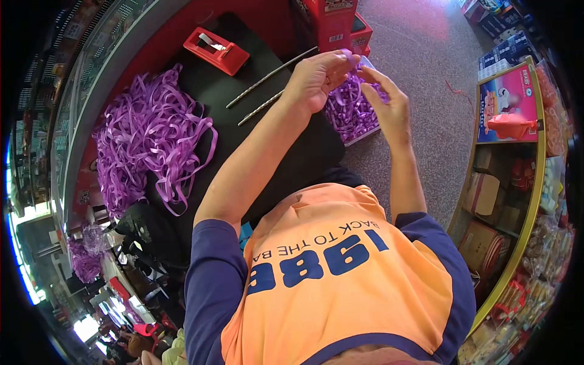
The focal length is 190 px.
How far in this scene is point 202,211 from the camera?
265mm

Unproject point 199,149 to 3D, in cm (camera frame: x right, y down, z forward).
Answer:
(-22.8, -7.5, 40.3)

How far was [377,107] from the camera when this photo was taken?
0.823ft

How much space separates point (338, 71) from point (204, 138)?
12.78 inches

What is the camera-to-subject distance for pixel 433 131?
3.264 feet

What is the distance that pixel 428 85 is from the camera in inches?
37.92

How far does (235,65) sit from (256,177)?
241 millimetres

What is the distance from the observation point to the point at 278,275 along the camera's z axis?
213mm

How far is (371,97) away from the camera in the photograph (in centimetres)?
24.6

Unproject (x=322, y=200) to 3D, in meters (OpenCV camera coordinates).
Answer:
(0.060, 0.043, 0.408)

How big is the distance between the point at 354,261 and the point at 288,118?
0.205 m

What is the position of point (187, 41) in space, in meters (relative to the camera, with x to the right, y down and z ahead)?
(-0.244, -0.316, 0.282)

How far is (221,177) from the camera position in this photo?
256 millimetres

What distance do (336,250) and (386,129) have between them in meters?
0.198

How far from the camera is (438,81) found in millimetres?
953

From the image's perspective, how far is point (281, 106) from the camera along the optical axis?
23.4cm

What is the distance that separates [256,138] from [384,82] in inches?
8.37

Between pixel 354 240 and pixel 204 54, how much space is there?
0.439 metres
